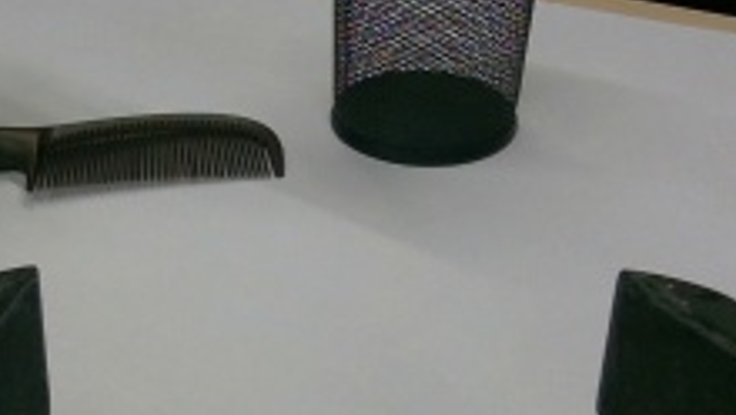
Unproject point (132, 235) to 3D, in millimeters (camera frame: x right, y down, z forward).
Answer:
(-89, 11, 264)

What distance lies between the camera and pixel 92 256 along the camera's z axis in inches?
9.95

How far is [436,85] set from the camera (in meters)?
0.294

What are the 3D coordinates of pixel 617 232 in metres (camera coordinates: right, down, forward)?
(0.088, 0.010, 0.276)

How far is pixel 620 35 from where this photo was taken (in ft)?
1.422

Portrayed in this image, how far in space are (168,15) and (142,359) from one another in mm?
308

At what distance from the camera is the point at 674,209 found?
0.290 m

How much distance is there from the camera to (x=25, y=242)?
25.7cm

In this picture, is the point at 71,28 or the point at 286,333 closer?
the point at 286,333

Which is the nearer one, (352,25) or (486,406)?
(486,406)

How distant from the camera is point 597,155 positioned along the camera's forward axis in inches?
12.71

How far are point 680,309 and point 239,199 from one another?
217 mm

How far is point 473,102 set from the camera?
0.302 m

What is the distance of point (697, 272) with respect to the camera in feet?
0.846

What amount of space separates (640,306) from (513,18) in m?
0.217

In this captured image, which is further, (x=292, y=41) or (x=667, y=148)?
(x=292, y=41)

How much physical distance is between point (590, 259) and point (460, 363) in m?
0.072
